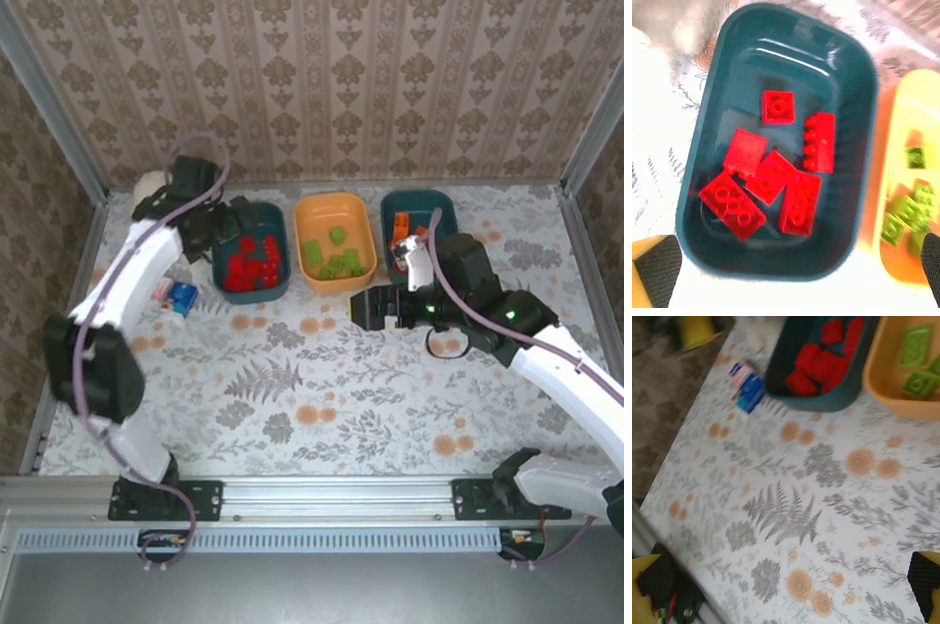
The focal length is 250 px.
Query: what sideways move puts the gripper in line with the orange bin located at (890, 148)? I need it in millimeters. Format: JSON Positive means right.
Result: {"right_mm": 97}
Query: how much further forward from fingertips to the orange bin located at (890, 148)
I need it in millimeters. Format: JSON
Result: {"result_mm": 170}
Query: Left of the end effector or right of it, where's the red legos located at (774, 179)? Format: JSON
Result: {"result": "left"}
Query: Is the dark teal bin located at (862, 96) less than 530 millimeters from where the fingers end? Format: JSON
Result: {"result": true}
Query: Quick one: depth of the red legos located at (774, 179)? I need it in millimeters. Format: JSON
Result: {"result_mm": 257}
